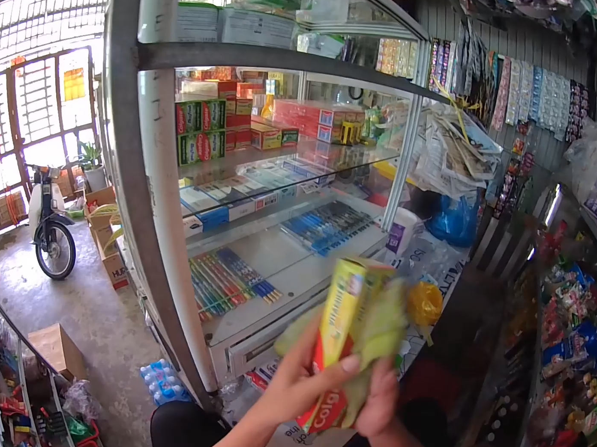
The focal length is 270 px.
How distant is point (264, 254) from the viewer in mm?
530

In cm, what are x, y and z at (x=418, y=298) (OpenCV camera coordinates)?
(31.8, 19.5, 62.4)

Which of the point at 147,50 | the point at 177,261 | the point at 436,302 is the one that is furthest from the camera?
the point at 436,302

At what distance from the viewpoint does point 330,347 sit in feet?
0.77

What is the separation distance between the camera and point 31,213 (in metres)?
1.42

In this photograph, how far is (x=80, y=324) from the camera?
124.9 cm

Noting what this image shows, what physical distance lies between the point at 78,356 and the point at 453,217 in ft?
6.85

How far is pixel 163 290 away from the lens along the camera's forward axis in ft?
0.69

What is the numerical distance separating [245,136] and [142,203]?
1.134 ft

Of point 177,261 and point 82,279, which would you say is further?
point 82,279

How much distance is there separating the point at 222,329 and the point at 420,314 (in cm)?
50.4

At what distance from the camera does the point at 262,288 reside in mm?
452

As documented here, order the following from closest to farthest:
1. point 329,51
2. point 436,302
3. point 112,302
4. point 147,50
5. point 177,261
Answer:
point 147,50 → point 177,261 → point 329,51 → point 436,302 → point 112,302

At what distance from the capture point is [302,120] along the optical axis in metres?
0.62

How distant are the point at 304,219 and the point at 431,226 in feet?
2.12

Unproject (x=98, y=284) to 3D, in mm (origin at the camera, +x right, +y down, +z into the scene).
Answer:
(-1573, 497, 1616)

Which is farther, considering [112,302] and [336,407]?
[112,302]

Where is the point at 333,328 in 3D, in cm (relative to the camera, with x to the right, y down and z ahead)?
(3.5, 10.0, 23.9)

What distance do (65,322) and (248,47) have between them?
6.793 feet

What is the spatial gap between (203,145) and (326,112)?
1.024ft

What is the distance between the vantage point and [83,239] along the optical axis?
1977mm

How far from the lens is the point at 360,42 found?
6.876 feet

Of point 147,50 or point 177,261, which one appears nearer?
point 147,50
